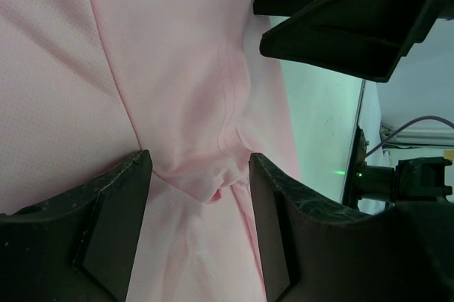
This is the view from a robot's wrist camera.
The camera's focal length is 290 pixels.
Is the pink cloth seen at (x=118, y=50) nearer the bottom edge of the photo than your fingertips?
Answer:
no
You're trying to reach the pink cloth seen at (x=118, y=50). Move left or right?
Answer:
left
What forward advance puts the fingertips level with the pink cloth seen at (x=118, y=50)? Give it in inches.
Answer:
1.3 in
